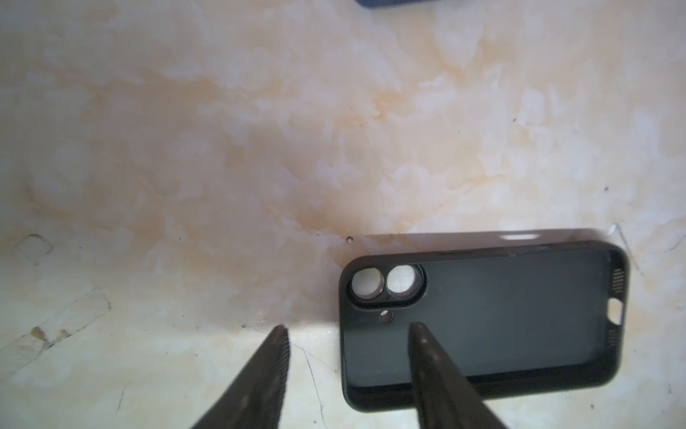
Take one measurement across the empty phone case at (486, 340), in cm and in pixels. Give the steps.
Physical span ≈ 7.8 cm
Opposite edges: (480, 248), (490, 399)
Span in pixels = √((490 - 480)² + (399 - 248)²) = 151 px
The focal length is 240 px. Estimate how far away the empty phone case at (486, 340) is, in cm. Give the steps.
Depth = focal length · physical span / span in pixels = 240 · 7.8 / 151 = 12.4 cm
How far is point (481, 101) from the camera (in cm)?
11.8
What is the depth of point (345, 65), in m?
0.111
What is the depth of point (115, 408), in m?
0.118
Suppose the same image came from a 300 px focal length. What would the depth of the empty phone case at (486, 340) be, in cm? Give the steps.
Depth = focal length · physical span / span in pixels = 300 · 7.8 / 151 = 15.5 cm
